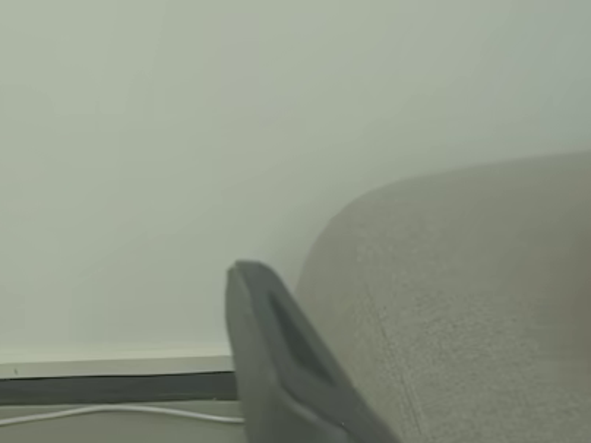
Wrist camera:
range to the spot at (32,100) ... 663 mm.
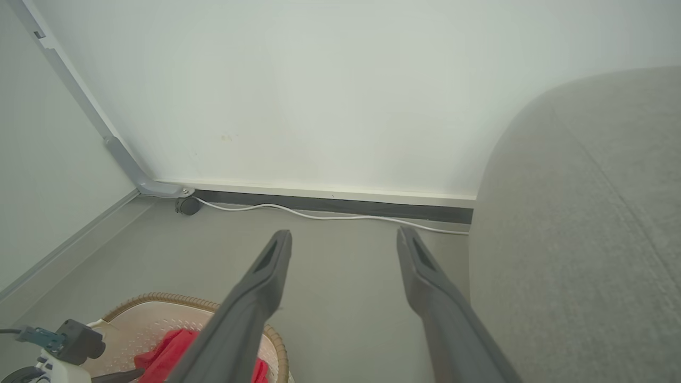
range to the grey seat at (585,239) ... 140 mm.
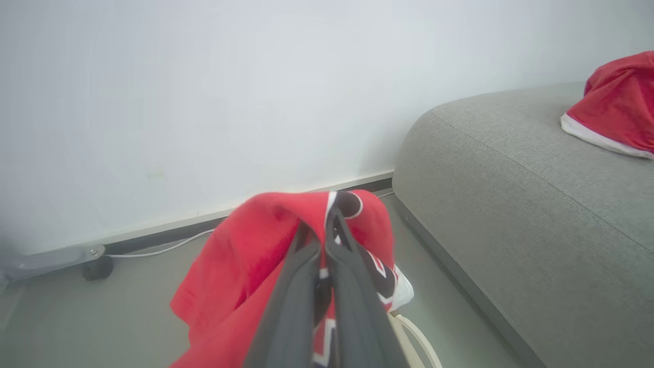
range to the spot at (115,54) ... 419 mm.
